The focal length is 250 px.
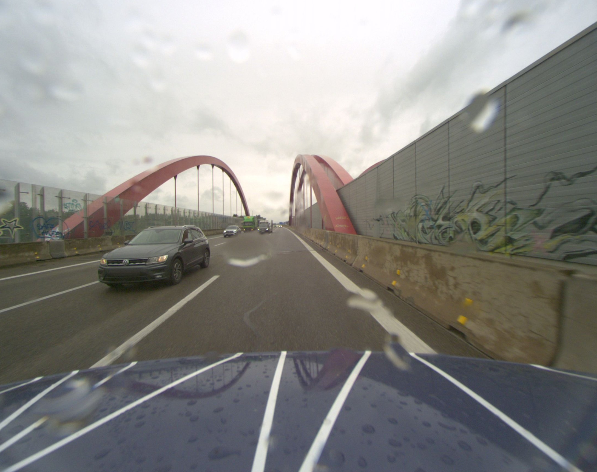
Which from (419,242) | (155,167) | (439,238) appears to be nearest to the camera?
(439,238)

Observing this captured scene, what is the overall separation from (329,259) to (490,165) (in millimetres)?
6585

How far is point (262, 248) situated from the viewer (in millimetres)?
17023

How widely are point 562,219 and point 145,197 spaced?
2945 centimetres

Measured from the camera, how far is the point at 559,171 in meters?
4.91

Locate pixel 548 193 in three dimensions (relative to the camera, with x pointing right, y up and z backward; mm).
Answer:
(4820, 829, -5121)

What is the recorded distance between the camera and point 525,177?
5520mm

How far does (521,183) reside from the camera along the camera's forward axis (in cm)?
566

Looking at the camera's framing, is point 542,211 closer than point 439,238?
Yes

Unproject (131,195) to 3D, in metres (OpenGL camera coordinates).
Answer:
(-16.03, 3.86, -22.74)

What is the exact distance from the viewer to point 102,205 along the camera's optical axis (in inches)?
753

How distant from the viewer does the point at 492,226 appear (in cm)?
649

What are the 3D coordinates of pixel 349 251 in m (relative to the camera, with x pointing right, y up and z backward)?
(1.80, -0.56, -9.23)

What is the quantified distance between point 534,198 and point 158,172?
1241 inches

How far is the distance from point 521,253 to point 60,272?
15.5 m

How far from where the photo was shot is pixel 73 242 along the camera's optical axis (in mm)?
14338

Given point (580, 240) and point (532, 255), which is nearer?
point (580, 240)

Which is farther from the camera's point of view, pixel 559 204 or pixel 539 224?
pixel 539 224

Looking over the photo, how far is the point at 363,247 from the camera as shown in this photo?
762 cm

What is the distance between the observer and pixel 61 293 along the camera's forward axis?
6419mm

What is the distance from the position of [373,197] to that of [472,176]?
7.75 meters

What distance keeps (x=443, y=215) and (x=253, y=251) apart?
1045cm

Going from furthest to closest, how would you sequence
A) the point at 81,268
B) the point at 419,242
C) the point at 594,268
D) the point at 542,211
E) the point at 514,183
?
the point at 81,268 > the point at 419,242 > the point at 514,183 > the point at 542,211 > the point at 594,268
